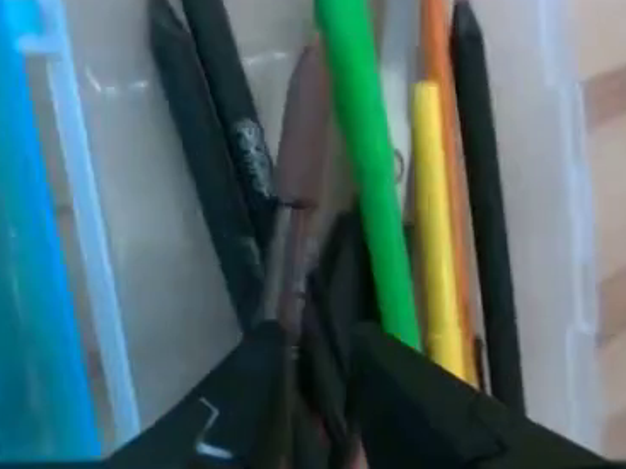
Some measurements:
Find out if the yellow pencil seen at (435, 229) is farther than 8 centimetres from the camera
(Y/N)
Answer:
Y.
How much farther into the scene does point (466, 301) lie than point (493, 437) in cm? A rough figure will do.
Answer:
11 centimetres.
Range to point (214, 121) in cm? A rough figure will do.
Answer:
13 centimetres.
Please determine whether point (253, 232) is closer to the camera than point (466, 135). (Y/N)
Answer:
Y.
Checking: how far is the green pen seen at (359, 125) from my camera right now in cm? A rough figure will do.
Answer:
14 centimetres.
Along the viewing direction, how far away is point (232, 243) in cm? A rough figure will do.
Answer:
13 centimetres.
